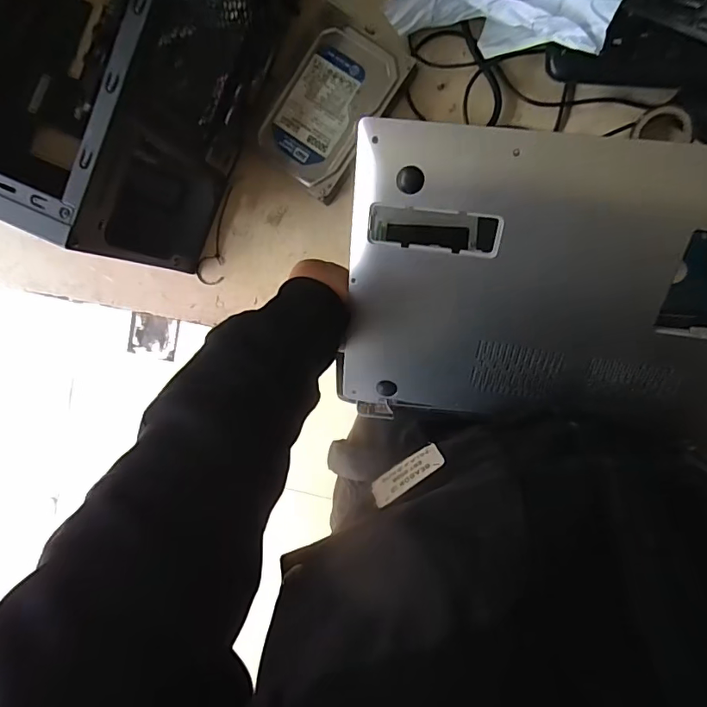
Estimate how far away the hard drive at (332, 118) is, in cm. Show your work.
Edges: (373, 41), (291, 176)
True size ≈ 14.2 cm
Apparent size = √((373 − 291)² + (176 − 41)²) = 158 px
Focal length ≈ 490 px
Depth = focal length × true size / apparent size = 490 × 14.2 / 158 = 44.0 cm
